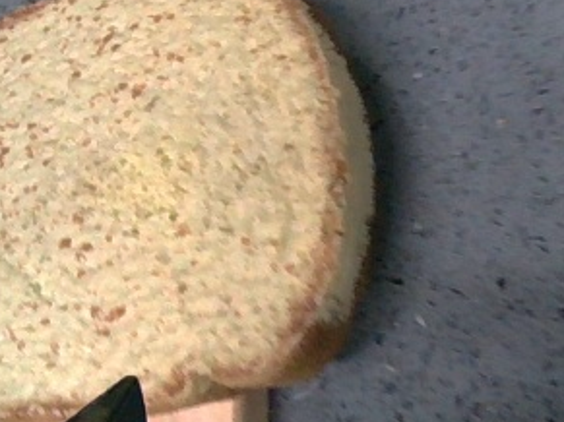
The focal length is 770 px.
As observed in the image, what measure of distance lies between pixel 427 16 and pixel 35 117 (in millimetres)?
102

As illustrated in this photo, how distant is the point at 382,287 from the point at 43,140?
0.298ft

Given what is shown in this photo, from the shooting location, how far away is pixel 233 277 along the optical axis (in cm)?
16.7

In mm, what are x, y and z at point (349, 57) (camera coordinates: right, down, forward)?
(18, -40, 203)

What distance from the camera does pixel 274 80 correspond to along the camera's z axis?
0.566 feet

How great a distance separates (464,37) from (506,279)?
2.45 inches

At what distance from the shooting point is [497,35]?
0.186 meters

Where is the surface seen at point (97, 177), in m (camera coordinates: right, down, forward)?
(-0.043, -0.008, 0.190)

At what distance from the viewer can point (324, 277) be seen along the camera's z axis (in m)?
0.158

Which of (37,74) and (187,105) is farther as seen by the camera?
(37,74)

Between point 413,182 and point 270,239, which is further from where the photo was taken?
point 413,182

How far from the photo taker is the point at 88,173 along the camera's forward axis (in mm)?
191

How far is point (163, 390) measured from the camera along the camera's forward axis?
17.0 centimetres

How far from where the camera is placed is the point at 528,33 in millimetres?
183

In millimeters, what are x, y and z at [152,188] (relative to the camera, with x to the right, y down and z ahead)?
(-29, -5, 182)

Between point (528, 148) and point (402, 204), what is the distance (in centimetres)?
3.3

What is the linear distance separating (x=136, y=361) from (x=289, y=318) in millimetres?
38

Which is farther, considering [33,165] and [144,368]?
[33,165]

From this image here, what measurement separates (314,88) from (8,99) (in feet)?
0.283

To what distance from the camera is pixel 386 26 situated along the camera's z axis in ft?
0.658

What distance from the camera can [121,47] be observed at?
0.195 metres
